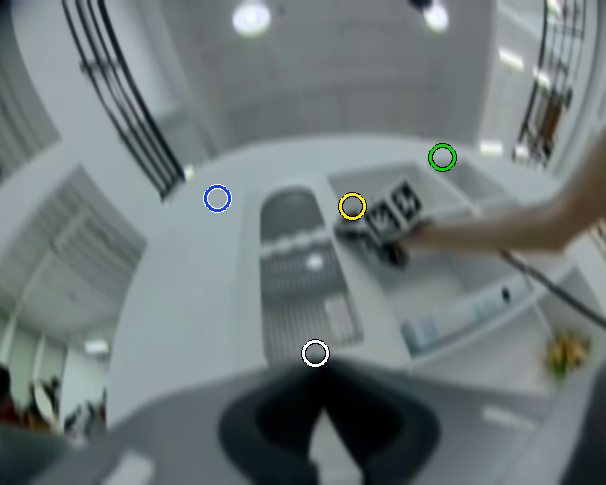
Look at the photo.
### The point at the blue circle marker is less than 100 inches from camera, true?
Yes

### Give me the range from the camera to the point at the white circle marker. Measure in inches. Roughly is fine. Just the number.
11

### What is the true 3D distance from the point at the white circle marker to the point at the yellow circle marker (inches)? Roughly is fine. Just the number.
25

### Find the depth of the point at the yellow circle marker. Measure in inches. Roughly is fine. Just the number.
30

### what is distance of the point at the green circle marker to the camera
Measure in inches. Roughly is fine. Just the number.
45

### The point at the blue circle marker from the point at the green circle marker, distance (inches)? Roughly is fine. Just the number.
68

